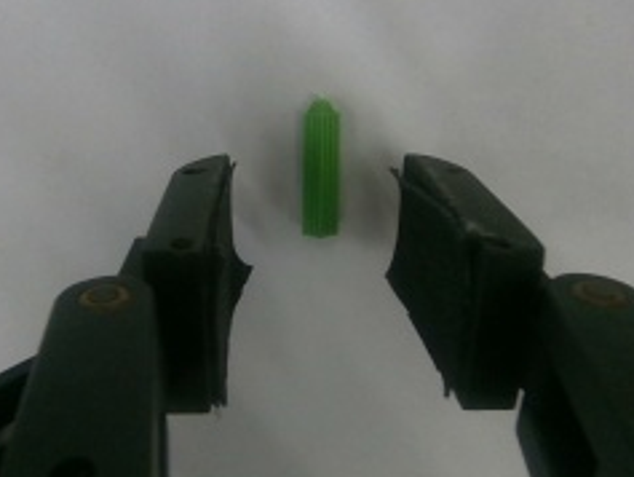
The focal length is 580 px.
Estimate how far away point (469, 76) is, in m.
0.11
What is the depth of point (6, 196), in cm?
11.8
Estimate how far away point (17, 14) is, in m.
0.11
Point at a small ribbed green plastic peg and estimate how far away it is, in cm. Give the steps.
Position in the image: (319, 119)
Edges: (321, 97), (321, 237)
Size in the image = 237 - 97 = 140 px
True size ≈ 2.6 cm
Distance = focal length * true size / size in the image = 580 * 2.6 / 140 = 10.8 cm
